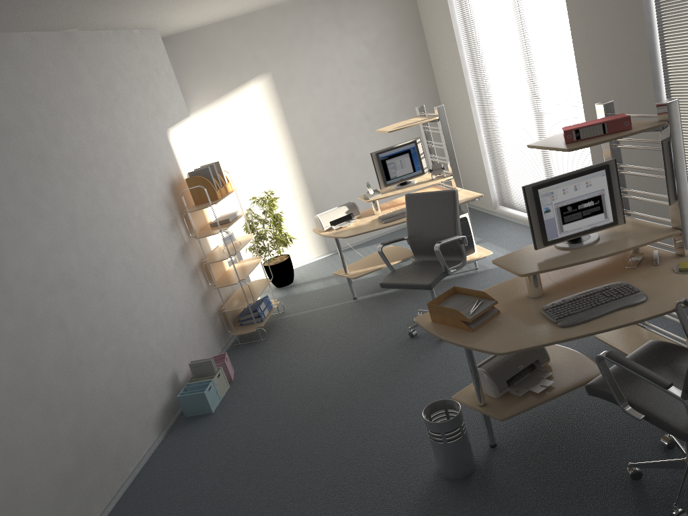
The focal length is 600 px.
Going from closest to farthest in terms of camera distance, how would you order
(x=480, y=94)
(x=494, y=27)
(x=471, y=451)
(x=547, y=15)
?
(x=471, y=451) < (x=547, y=15) < (x=494, y=27) < (x=480, y=94)

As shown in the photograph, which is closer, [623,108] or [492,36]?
[623,108]

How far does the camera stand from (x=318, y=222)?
19.2ft

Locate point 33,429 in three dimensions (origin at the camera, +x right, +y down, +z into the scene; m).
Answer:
(-1.78, 0.99, 3.42)

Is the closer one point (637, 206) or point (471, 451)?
point (471, 451)

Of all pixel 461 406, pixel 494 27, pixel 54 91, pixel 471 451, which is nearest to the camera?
pixel 471 451

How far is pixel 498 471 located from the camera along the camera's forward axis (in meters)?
3.15

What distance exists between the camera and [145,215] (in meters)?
4.92

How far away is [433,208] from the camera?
15.6 ft

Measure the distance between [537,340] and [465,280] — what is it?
109 inches

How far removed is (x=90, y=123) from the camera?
177 inches

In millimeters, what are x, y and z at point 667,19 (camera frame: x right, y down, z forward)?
(2115, -1561, 3895)

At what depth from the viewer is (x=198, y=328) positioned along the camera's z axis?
17.5 feet

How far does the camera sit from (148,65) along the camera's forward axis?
5462 mm

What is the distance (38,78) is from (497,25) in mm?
4116

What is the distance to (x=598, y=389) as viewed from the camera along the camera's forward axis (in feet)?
8.75

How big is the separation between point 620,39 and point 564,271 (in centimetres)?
195

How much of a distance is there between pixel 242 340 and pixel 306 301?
33.3 inches

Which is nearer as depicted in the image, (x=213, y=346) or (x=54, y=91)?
(x=54, y=91)

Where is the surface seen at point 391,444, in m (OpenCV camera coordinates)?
(0.29, 1.13, 3.62)

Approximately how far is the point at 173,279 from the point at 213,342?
776mm

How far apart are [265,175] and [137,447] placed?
3775 millimetres

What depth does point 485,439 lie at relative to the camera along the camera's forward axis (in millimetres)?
3417
